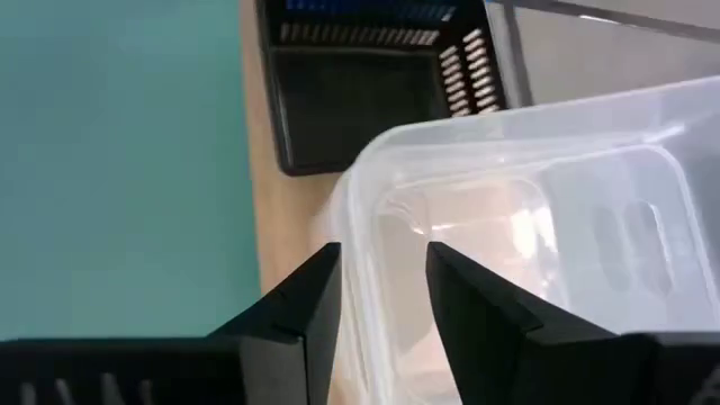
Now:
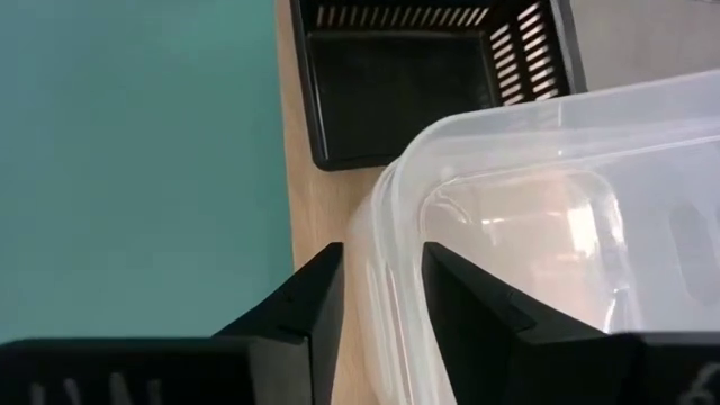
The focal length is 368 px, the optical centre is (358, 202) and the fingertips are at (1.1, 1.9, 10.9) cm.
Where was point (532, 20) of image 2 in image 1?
[475, 43]
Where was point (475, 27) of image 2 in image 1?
[426, 47]
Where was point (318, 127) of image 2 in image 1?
[283, 135]
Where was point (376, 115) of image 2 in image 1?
[336, 125]
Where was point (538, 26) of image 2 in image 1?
[480, 49]
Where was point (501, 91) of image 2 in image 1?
[449, 105]
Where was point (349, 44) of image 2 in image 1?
[311, 58]
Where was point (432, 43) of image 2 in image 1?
[388, 59]
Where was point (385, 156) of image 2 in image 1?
[341, 164]
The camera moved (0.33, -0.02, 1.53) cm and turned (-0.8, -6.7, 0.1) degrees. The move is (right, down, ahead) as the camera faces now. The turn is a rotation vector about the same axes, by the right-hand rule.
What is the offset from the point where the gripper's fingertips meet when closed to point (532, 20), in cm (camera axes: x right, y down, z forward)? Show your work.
Same point in image 1: (475, 43)
Lens distortion: small, but the parallax is too slight for a reliable depth
Depth ≈ 23.6 cm
Right of the camera ≈ 11.3 cm
Down from the camera ≈ -11.8 cm
Offset = (right, down, depth) - fingertips = (11.3, -11.8, 23.6) - (1.1, 1.9, 10.9) = (10.2, -13.7, 12.7) cm
Would the fingertips close on that exact spot? no
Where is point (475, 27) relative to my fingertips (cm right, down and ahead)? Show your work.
Same point in image 1: (426, 47)
Lens distortion: small
Corrected for the turn = (426, 47) rotated by (0.8, 6.7, -0.1) degrees = (472, 36)
Parallax in y = 36 - 27 = 9 px, too small to triangulate
Depth ≈ 26.9 cm
Right of the camera = (x - centre x) * depth / focal length = (475 - 358) * 26.9 / 368 = 8.6 cm
Down from the camera = (y - centre y) * depth / focal length = (27 - 202) * 26.9 / 368 = -12.8 cm
Offset = (right, down, depth) - fingertips = (8.6, -12.8, 26.9) - (1.1, 1.9, 10.9) = (7.5, -14.7, 16.0) cm
Would the fingertips close on that exact spot? no
